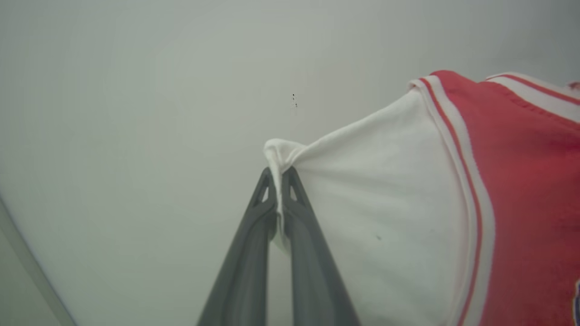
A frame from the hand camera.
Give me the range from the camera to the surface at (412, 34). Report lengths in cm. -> 60.1 centimeters
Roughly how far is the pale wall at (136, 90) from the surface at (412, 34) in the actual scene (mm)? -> 736 millimeters
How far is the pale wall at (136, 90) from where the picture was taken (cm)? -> 52.3 centimeters
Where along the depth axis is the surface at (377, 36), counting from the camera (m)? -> 0.590 meters
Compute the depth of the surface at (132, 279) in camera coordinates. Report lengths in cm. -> 55.8 centimeters
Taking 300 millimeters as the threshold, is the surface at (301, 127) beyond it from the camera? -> Yes
